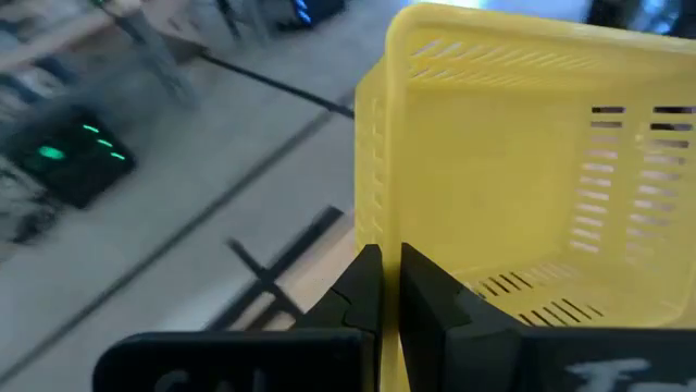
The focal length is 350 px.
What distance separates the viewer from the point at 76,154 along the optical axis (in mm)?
2220

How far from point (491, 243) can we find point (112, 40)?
10.304 feet

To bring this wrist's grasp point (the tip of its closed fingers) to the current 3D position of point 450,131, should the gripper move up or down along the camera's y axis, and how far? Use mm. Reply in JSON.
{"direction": "up", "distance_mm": 53}

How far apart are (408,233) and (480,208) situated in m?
0.045

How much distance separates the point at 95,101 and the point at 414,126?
3.614 m

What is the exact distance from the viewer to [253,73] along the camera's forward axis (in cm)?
300.6

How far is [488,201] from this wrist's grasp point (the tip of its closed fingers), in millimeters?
107

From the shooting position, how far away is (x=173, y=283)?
1692 mm

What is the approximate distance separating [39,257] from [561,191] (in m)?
2.758

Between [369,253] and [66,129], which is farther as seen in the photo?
[66,129]

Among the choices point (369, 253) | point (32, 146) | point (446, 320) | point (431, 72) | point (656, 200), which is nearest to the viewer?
point (446, 320)

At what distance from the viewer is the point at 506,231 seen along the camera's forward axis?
0.200 metres

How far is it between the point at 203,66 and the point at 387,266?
3.778 m

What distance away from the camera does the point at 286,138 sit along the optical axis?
224.9cm

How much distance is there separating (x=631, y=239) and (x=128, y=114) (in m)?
3.613

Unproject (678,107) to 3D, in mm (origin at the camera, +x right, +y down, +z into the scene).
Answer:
(157, -44, 168)

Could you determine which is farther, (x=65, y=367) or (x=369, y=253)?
(x=65, y=367)

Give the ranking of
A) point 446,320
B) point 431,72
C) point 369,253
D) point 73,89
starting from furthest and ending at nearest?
point 73,89 > point 431,72 > point 369,253 > point 446,320

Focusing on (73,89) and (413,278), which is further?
(73,89)

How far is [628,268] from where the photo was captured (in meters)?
0.189

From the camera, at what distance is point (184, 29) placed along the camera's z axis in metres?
4.132

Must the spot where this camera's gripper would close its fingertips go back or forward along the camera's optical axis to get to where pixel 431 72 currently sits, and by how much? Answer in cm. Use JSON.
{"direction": "forward", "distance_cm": 3.6}

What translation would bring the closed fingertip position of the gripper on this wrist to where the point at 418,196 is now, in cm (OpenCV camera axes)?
(2.4, -2.1, 6.9)

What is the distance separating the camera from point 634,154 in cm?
18.6

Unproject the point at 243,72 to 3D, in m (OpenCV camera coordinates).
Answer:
(-0.948, -1.112, 3.072)

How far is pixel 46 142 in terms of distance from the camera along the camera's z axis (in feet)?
6.936

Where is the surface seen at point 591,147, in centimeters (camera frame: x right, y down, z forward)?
(13.9, -3.0, 20.3)
